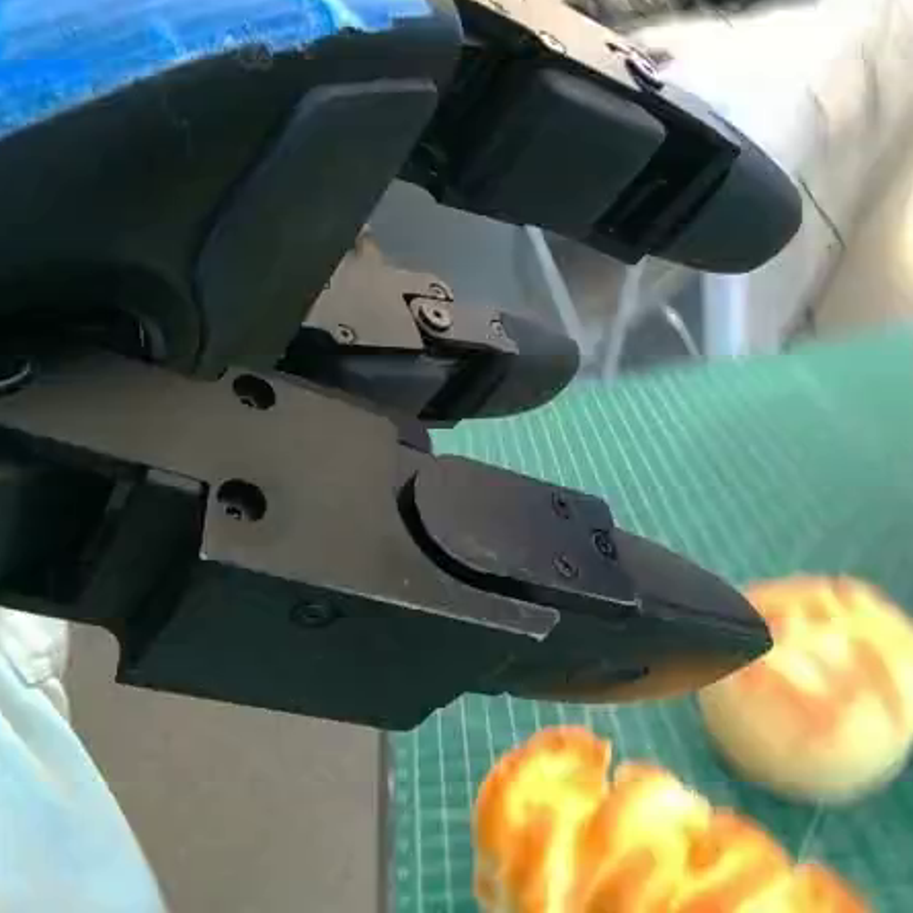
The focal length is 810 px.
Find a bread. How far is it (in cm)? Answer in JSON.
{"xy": [819, 723], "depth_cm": 24.7}
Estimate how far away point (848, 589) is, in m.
0.281
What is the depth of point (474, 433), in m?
0.505
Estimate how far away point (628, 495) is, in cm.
41.8
